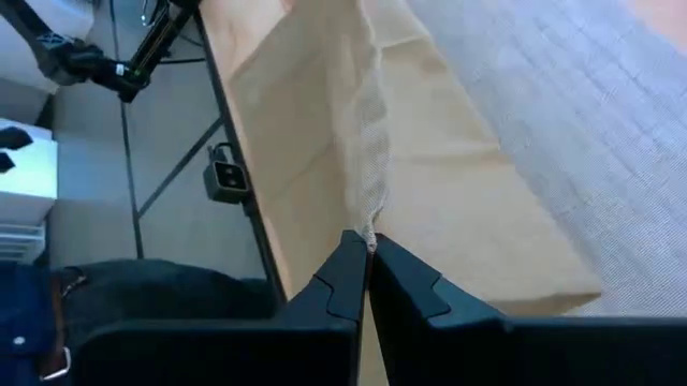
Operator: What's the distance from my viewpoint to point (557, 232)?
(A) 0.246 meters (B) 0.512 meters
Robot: A
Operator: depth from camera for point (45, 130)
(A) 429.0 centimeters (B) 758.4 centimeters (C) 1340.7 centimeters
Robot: A
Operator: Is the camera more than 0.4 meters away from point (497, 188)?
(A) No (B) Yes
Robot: A
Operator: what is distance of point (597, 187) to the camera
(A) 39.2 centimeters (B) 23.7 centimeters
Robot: B
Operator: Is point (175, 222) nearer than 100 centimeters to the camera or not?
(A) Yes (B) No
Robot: B
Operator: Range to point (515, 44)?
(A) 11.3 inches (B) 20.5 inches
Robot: A
